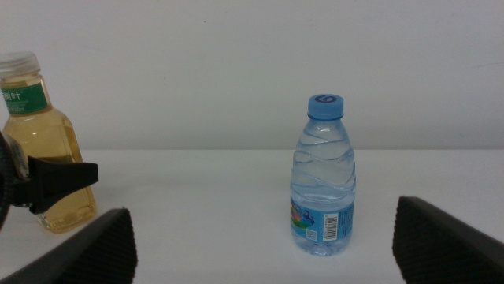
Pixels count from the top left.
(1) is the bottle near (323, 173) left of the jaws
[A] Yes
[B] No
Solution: B
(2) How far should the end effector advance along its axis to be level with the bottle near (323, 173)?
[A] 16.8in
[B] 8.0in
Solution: B
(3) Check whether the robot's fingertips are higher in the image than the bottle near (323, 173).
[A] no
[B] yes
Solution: A
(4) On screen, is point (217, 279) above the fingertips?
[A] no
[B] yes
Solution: A
